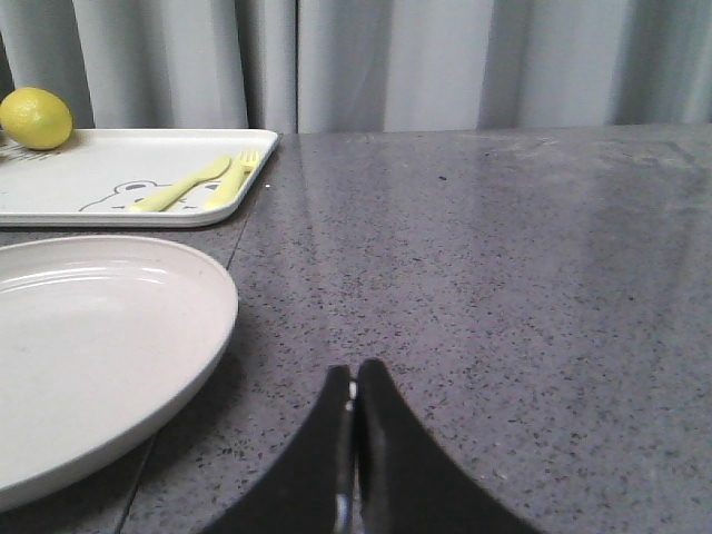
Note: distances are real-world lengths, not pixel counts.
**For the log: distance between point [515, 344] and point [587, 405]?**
Approx. 4.8 centimeters

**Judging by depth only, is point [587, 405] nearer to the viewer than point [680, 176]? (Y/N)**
Y

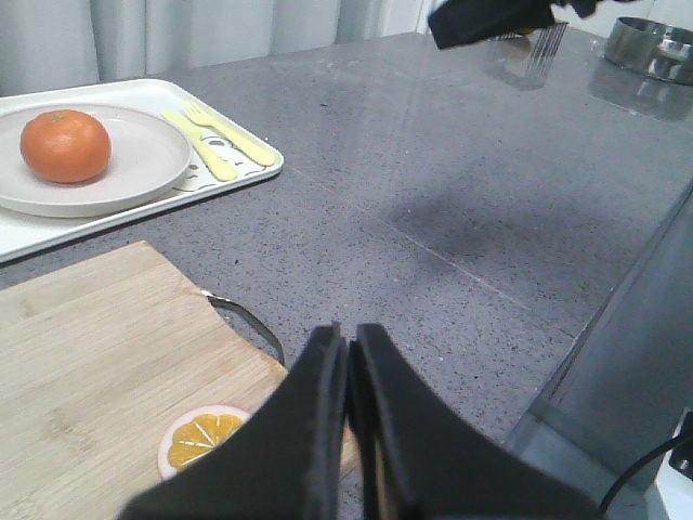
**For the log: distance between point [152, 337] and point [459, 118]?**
Approx. 59.5 centimeters

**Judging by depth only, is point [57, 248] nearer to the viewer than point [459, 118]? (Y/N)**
Y

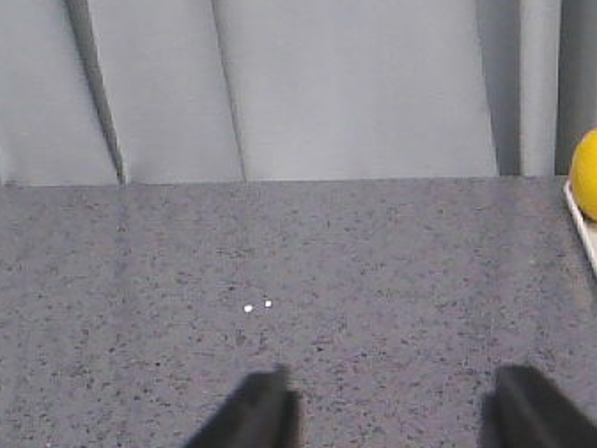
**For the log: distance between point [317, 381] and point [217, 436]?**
Approx. 33.9 centimeters

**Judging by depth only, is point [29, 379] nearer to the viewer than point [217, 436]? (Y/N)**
N

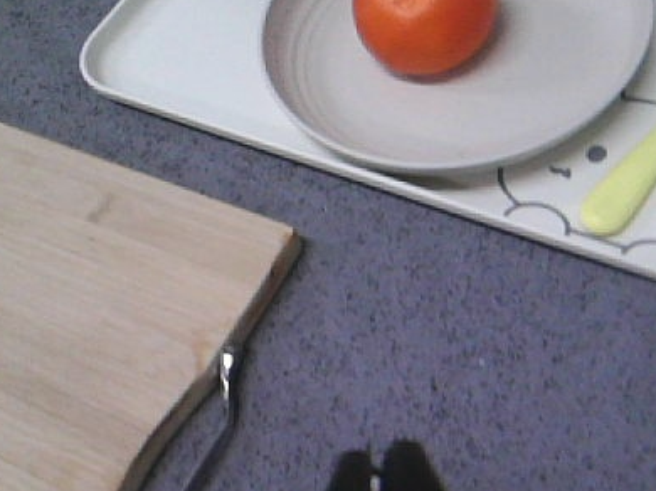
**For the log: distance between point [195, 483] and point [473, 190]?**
Approx. 18.2 centimeters

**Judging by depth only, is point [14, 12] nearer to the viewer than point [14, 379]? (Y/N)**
N

